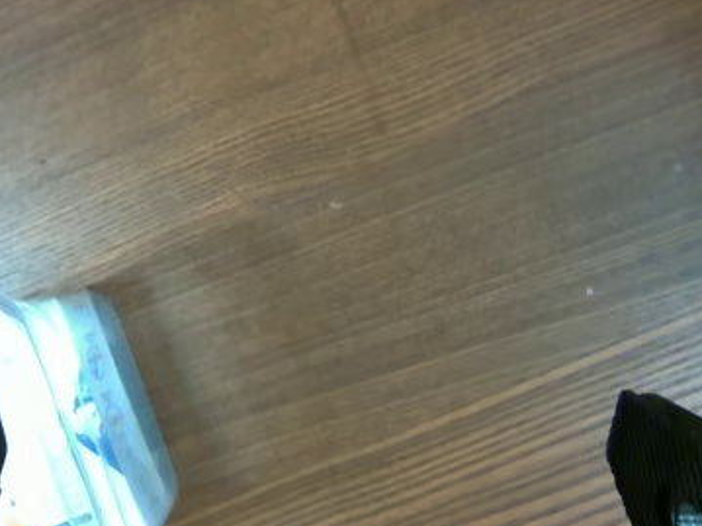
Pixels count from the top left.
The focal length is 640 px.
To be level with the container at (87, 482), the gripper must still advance 0.11 m.
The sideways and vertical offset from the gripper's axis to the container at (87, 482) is 0.09 m left and 0.14 m down.
